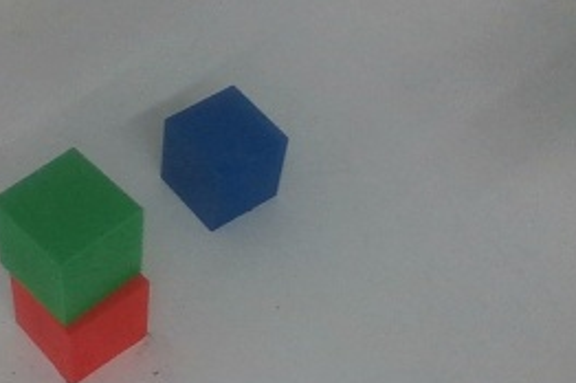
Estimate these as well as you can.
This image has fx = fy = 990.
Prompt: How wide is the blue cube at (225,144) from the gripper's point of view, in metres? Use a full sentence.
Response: The real width of the blue cube at (225,144) is roughly 0.068 m.

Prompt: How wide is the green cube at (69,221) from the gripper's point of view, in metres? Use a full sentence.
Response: The real width of the green cube at (69,221) is roughly 0.068 m.

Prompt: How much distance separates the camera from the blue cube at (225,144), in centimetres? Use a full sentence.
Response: The range from the camera to the blue cube at (225,144) is 53.6 cm.

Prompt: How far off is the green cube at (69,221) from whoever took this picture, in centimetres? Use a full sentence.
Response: The z-distance from the camera to the green cube at (69,221) is 44.2 cm.

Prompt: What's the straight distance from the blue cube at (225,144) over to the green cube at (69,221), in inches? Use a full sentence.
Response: The green cube at (69,221) lies at a distance from the blue cube at (225,144) of about 5.0 in.

